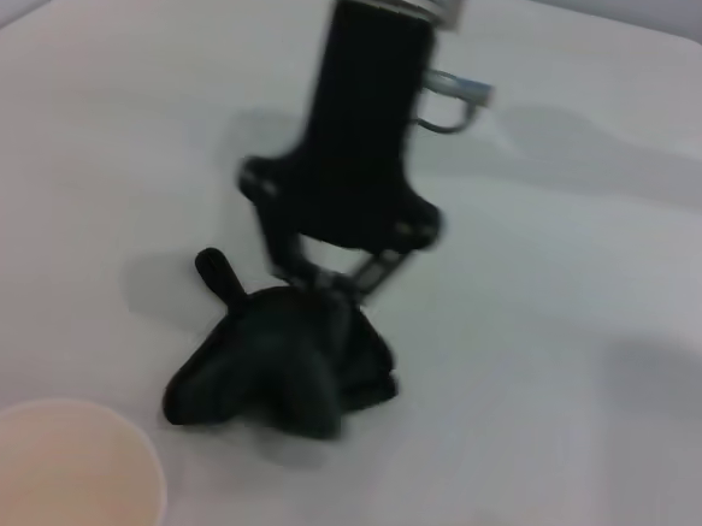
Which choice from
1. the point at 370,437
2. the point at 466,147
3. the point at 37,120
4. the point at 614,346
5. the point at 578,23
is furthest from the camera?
the point at 578,23

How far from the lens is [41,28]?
597mm

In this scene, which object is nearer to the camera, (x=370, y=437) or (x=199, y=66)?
(x=370, y=437)

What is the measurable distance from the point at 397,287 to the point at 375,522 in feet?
0.493

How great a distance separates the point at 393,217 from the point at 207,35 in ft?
1.308

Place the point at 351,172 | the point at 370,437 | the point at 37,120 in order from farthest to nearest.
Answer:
the point at 37,120
the point at 370,437
the point at 351,172

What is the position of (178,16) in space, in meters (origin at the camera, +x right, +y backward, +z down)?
(-0.152, -0.652, -0.218)

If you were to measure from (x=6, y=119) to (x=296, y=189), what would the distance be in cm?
29.0

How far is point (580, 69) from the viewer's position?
0.695 m

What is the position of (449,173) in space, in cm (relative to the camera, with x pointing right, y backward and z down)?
(7.1, -52.9, -6.4)

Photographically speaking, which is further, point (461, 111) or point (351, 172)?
point (461, 111)

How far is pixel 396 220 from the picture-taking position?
306mm

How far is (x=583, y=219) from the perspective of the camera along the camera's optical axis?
1.674 ft

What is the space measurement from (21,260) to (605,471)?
32.0cm

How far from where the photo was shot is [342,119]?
292 millimetres

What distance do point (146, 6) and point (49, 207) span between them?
29.4cm

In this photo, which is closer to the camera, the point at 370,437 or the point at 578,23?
the point at 370,437

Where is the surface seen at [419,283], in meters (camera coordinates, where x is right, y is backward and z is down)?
(0.041, -0.435, 0.012)

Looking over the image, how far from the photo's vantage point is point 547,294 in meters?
0.445

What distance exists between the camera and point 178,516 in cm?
30.6

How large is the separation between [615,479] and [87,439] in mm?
241

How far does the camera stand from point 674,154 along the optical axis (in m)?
0.598

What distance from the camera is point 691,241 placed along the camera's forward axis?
509 mm
